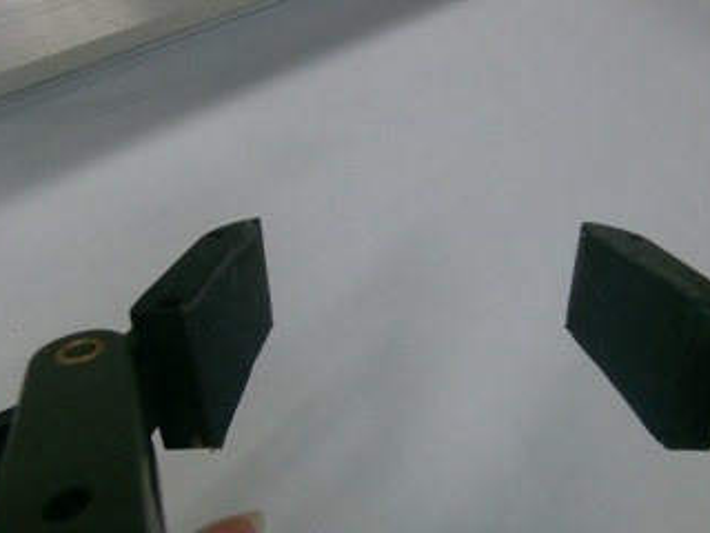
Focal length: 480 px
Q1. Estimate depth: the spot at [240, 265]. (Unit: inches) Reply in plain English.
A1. The spot at [240, 265] lies at roughly 3.7 inches from the camera.

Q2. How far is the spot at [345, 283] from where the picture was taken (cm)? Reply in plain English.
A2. The spot at [345, 283] lies at roughly 17.9 centimetres from the camera.

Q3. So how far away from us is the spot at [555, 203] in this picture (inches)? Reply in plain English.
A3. The range from the camera to the spot at [555, 203] is 8.2 inches.

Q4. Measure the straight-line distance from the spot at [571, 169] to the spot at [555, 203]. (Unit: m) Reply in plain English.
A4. The Euclidean distance from the spot at [571, 169] to the spot at [555, 203] measures 0.024 metres.

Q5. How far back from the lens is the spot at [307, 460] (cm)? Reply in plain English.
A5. The camera sees the spot at [307, 460] at a depth of 14.7 centimetres.

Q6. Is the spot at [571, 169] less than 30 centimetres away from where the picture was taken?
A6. Yes.

